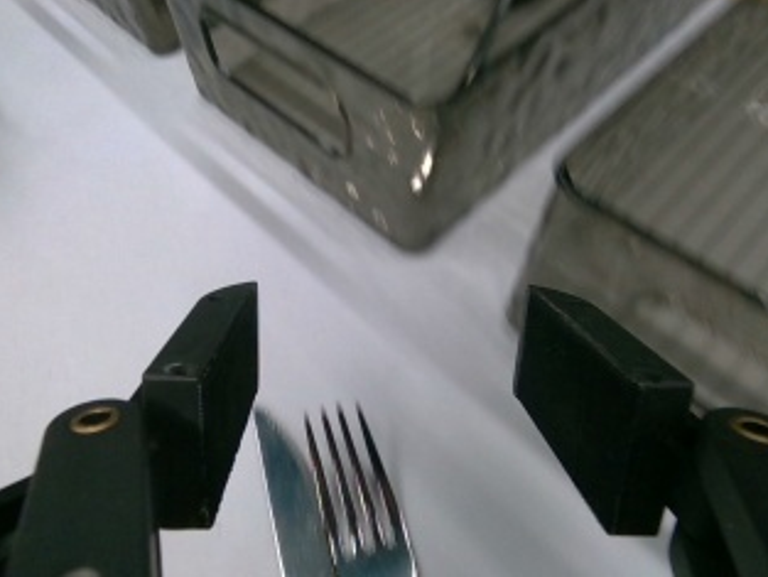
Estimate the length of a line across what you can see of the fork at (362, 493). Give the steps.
Real size ≈ 2.3 cm
Edge pixels: (320, 504), (392, 486)
Apparent size = √((392 - 320)² + (504 - 486)²) = 74 px
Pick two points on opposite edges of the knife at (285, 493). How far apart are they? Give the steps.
Real size ≈ 1.4 cm
Edge pixels: (269, 498), (312, 487)
Apparent size = √((312 - 269)² + (498 - 487)²) = 44 px
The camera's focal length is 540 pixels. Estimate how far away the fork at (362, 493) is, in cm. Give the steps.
Depth = focal length × real size / apparent size = 540 × 2.3 / 74 = 16.8 cm
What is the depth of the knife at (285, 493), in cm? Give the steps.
Depth = focal length × real size / apparent size = 540 × 1.4 / 44 = 17.2 cm
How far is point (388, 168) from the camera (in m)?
0.181
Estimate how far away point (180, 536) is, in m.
0.165
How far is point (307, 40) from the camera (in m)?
0.166
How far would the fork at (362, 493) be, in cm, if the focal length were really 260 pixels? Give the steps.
Depth = focal length × real size / apparent size = 260 × 2.3 / 74 = 8.1 cm
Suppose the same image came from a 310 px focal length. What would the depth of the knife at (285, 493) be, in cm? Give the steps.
Depth = focal length × real size / apparent size = 310 × 1.4 / 44 = 9.9 cm
